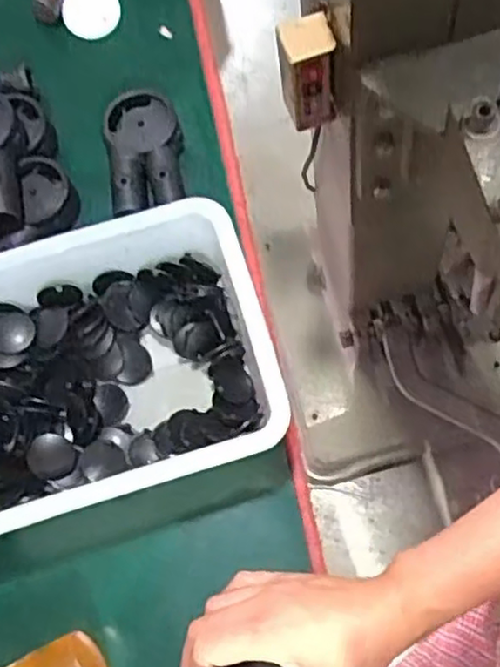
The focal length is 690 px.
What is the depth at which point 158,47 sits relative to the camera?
1.965 ft

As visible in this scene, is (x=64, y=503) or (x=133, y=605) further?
(x=133, y=605)

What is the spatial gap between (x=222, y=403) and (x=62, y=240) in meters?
0.148

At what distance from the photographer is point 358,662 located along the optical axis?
366mm

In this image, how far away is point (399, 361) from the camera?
1.123 m

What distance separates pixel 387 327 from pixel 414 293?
0.078 m

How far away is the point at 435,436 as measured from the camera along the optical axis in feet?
4.062

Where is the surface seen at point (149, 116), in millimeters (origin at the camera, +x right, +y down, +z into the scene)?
(-72, -159, 547)

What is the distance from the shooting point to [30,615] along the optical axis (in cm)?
46.3

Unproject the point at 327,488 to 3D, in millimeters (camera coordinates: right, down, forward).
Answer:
(148, 296, 1275)

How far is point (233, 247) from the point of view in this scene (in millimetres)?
458

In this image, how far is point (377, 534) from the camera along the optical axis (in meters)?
1.256

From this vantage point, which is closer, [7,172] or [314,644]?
[314,644]

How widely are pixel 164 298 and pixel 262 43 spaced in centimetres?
135.3

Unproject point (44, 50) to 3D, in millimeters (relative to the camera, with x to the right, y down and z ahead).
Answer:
(-163, -227, 615)

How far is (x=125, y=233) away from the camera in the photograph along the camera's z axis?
1.565ft

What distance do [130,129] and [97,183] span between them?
0.165ft

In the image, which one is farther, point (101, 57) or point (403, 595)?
point (101, 57)

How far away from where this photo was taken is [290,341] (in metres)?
1.289

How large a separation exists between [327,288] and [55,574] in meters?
0.886

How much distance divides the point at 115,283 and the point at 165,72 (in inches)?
7.78

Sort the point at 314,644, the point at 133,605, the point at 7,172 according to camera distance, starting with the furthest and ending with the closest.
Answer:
the point at 7,172 > the point at 133,605 > the point at 314,644

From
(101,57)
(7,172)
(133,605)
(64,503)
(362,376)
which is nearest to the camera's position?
(64,503)
